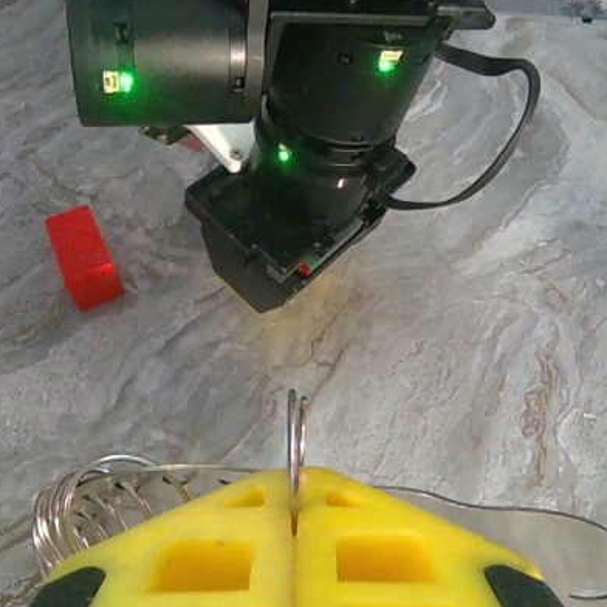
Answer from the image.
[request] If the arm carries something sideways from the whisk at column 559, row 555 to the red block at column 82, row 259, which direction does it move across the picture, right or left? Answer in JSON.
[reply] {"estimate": "left"}
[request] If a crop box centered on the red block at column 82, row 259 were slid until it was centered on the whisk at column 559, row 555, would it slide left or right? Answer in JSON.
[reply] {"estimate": "right"}
